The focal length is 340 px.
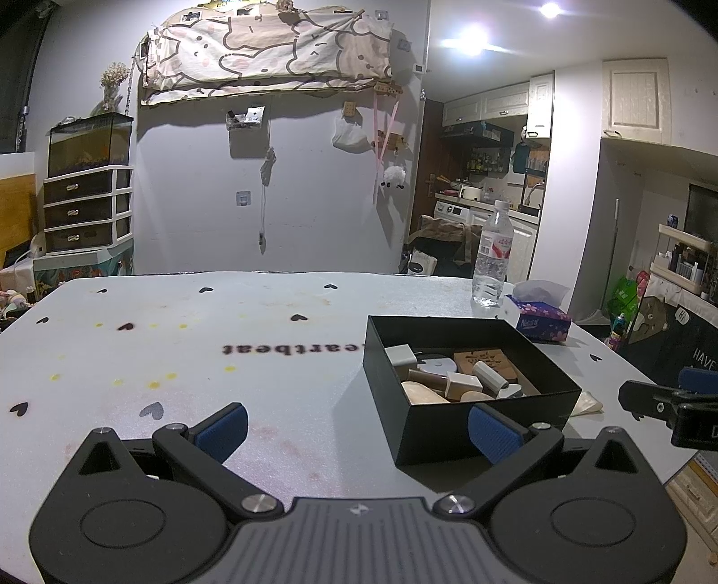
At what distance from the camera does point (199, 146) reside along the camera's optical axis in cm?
100.5

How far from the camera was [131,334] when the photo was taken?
1.375 feet

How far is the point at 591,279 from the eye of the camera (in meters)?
1.568

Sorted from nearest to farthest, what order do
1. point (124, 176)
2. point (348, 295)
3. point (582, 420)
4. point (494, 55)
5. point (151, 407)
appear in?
point (151, 407), point (582, 420), point (348, 295), point (124, 176), point (494, 55)

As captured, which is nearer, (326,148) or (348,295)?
(348,295)

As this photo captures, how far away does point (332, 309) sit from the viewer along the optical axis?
0.573 metres

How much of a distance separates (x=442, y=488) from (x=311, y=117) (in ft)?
4.045

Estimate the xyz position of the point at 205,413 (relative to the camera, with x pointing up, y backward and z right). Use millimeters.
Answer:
(-85, -303, -152)

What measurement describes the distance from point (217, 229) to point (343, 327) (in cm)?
90.9

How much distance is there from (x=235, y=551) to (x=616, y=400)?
20.62 inches

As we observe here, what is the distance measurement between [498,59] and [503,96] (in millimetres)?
536

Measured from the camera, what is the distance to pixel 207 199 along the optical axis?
3.633ft

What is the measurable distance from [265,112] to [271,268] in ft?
2.015

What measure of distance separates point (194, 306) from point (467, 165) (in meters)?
3.488

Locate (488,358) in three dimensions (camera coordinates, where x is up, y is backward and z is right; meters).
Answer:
(-0.041, -0.418, 0.171)

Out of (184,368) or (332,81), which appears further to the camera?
(332,81)

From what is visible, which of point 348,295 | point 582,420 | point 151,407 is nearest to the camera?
point 151,407

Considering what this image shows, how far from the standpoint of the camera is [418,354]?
422mm

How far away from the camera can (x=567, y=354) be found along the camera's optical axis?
0.502 meters

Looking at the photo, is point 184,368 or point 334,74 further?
point 334,74

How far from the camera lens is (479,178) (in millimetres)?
3107

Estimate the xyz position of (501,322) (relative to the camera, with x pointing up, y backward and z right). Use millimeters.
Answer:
(7, -426, 194)

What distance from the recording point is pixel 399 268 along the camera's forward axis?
138.5cm
